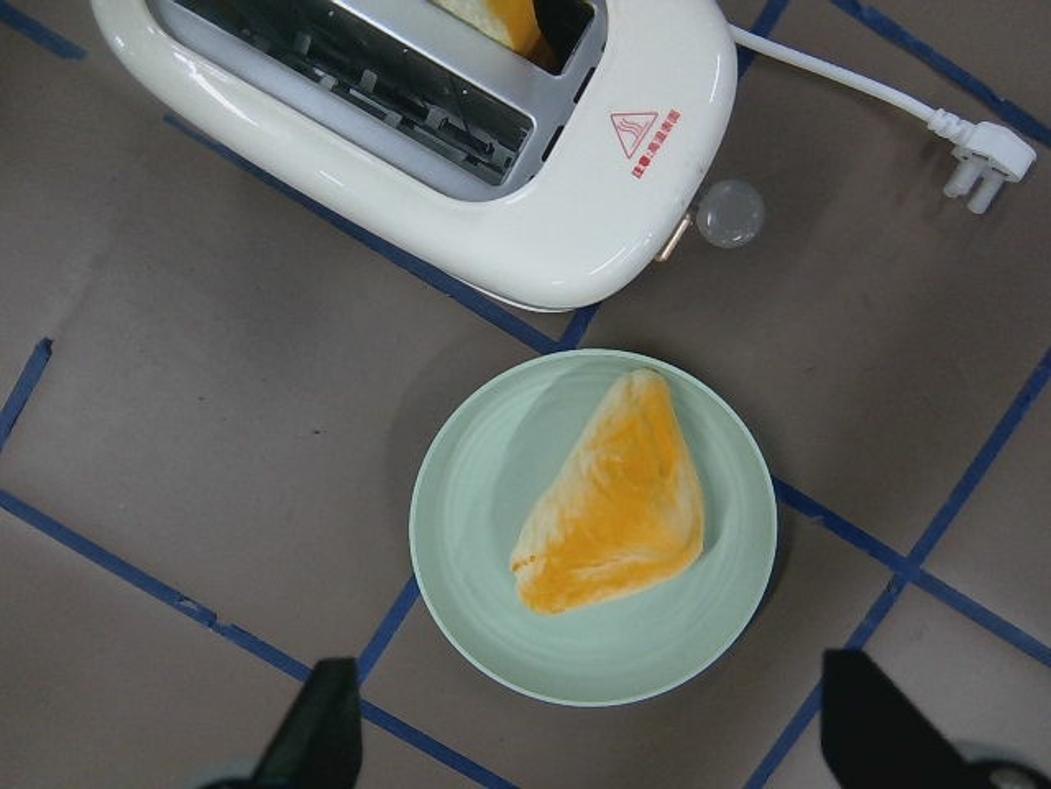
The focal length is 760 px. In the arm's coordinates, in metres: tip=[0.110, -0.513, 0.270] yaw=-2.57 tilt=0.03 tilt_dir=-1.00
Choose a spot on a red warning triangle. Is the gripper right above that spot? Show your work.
Red warning triangle: at (633, 127)
Where the gripper would land: (552, 467)
Gap right in the picture ≈ 0.024 m
Gap up in the picture ≈ 0.141 m
Picture right, in the arm's axes = (cos(yaw), sin(yaw)) = (cos(-2.57), sin(-2.57)) = (-0.841, -0.541)
Picture up, in the arm's axes = (-sin(yaw), cos(yaw)) = (0.541, -0.841)
Move = gap right * picture right + gap up * picture up = 0.024 * (-0.841, -0.541) + 0.141 * (0.541, -0.841) = (0.056, -0.132) m
Goal = tip + move = (0.110, -0.513) + (0.056, -0.132) = (0.166, -0.645) m
Distance to move = sqrt(0.056^2 + (-0.132)^2) = 0.143 m
Lined up (within 0.02 m)? 0.143 >= 0.02, so no
